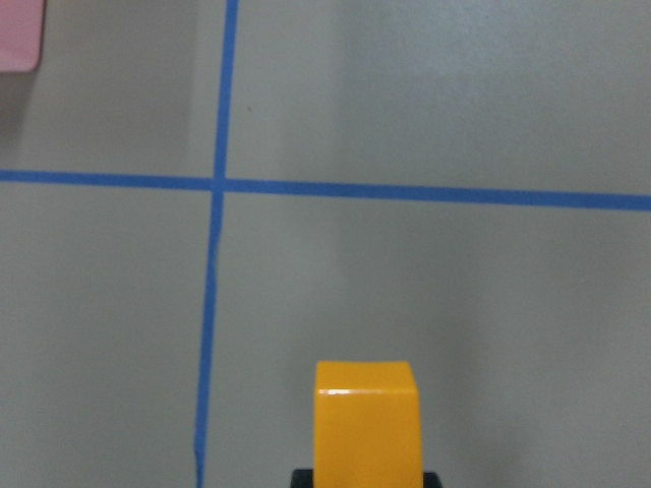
### What distance is point (170, 402) from the camera at?
[A] 14.0 in
[B] 29.3 in
A

### Any idea how far point (359, 407) is from point (617, 47)?
[A] 24.1 in
[B] 11.5 in
B

### Depth reading at point (427, 362)?
[A] 24.7 in
[B] 12.5 in
B

### What distance separates point (359, 407) from the camera?
[A] 11.8 in
[B] 5.9 in
B

### Is the separation between point (617, 47) and the camera under 20 in?
[A] No
[B] Yes
B

### How far away from the viewer does point (222, 250) sit?
[A] 13.8 in
[B] 21.1 in
[C] 49.0 in
[D] 32.1 in
A

### Point (170, 402) from point (529, 327), distance?
[A] 18.1 in
[B] 10.4 in
B

### distance from camera to point (529, 327)?
[A] 8.4 in
[B] 24.4 in
[C] 12.0 in
[D] 17.1 in
C

